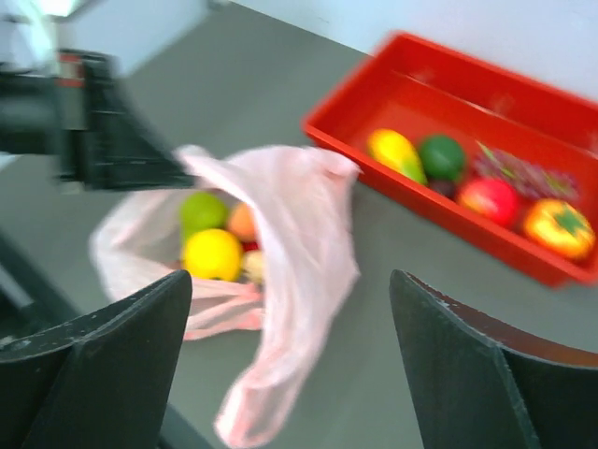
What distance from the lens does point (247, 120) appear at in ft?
2.247

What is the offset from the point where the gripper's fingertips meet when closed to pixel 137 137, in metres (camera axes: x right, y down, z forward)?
(-0.126, -0.093, 0.144)

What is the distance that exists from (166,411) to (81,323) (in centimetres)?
43.5

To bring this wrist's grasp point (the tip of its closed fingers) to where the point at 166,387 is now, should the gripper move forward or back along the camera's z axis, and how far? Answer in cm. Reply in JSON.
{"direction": "back", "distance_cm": 2.8}

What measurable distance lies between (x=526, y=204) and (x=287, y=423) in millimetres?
443

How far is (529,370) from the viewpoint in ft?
0.202

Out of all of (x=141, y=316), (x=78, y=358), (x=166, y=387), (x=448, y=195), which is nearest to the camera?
(x=78, y=358)

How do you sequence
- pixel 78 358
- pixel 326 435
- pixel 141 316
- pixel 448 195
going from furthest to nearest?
pixel 448 195 > pixel 326 435 > pixel 141 316 > pixel 78 358

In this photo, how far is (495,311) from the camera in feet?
1.561

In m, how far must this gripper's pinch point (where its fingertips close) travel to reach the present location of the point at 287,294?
0.216

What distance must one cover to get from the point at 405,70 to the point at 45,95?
62.2 cm

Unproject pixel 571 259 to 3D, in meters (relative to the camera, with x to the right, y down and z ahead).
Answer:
(0.342, 0.040, 0.454)

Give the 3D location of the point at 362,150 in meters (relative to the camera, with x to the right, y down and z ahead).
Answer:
(0.107, -0.132, 0.624)

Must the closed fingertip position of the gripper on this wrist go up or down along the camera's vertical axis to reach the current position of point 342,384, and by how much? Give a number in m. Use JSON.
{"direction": "down", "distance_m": 0.173}

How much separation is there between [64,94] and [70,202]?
447mm

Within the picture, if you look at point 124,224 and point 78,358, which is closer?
point 78,358

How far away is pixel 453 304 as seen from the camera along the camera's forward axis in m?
0.106

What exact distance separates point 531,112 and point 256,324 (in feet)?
1.815

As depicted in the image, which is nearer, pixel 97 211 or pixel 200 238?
pixel 200 238

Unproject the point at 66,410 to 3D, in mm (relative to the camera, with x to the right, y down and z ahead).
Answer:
(-44, 35, 68)

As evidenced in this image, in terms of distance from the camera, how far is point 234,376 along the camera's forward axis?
1.527 feet

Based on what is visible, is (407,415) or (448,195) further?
(448,195)

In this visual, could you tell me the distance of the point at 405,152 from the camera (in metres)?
0.537

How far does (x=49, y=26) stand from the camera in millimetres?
236

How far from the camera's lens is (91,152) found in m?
0.276

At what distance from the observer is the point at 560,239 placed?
451 millimetres

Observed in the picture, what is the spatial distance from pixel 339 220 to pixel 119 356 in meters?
0.378
